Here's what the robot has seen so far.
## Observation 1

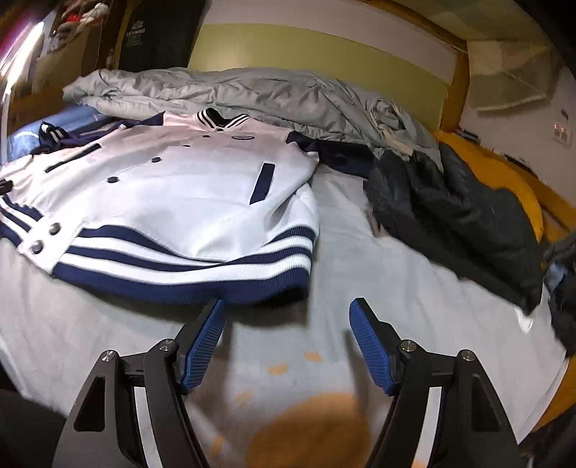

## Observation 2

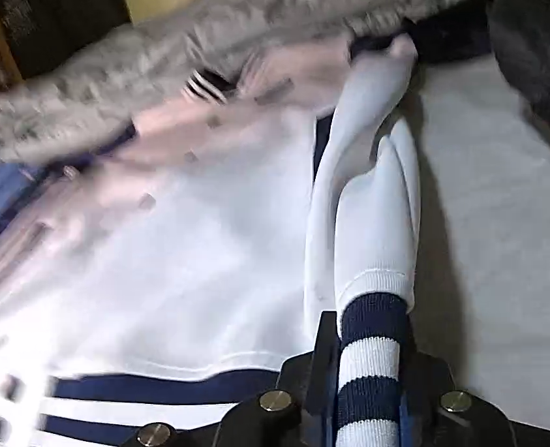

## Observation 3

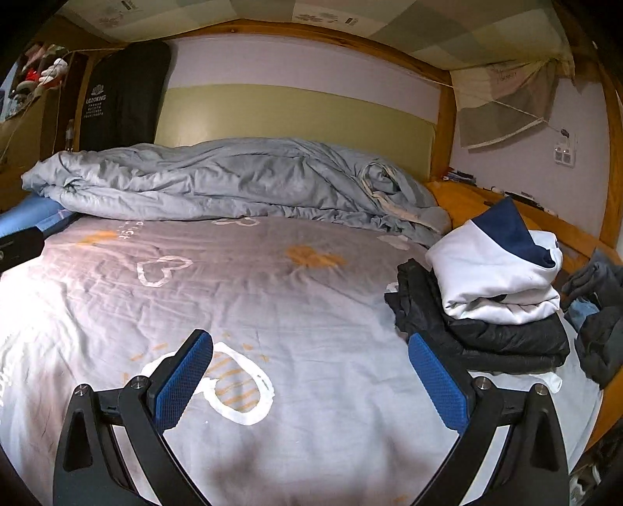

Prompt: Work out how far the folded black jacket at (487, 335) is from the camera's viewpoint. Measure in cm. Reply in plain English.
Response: It's 22.8 centimetres away.

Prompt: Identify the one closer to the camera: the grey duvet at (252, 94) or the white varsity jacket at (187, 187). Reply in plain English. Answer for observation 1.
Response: The white varsity jacket is closest.

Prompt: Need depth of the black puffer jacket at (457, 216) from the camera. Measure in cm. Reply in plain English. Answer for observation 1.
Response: Close to 17.3 centimetres.

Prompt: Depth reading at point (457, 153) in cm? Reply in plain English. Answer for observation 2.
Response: That's 22.8 centimetres.

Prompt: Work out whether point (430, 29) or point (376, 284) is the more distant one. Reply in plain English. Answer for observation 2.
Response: Point (430, 29).

